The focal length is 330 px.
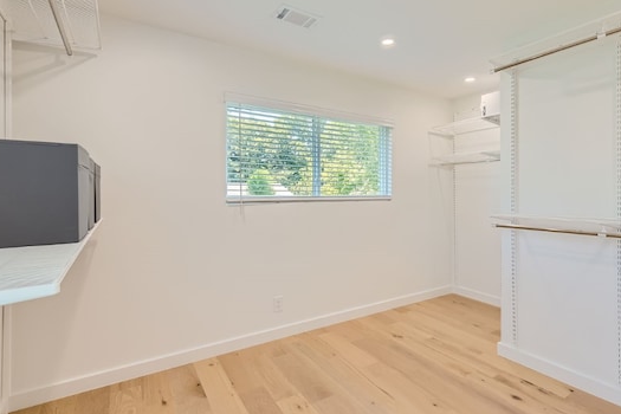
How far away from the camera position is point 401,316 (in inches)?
129

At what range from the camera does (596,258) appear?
1.93 m

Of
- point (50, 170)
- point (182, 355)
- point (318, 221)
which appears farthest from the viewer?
point (318, 221)

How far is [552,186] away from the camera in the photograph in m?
2.12

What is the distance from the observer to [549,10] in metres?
1.93

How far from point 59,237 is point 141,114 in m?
1.33

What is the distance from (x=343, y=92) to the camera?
309cm

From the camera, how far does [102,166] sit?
7.15ft

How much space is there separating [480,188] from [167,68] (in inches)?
129

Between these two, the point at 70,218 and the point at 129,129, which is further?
the point at 129,129

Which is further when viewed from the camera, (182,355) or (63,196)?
(182,355)

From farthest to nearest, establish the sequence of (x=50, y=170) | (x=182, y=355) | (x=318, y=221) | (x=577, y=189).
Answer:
1. (x=318, y=221)
2. (x=182, y=355)
3. (x=577, y=189)
4. (x=50, y=170)

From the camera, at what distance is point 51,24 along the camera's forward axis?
190 cm

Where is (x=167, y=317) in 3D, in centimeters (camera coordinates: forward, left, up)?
(241, 99, -77)

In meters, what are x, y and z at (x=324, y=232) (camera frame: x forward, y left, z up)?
(3.05, -0.14, -0.23)

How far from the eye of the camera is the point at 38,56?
6.56 feet

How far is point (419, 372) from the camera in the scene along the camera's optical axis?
2.28 metres

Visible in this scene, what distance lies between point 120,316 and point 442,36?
2.96 meters

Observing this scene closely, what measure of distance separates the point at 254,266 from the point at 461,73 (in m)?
2.60

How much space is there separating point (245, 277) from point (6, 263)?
1.85 metres

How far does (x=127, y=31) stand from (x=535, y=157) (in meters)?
2.89

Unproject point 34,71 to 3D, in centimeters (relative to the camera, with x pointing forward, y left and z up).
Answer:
(200, 160, 79)

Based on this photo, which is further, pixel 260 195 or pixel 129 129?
pixel 260 195
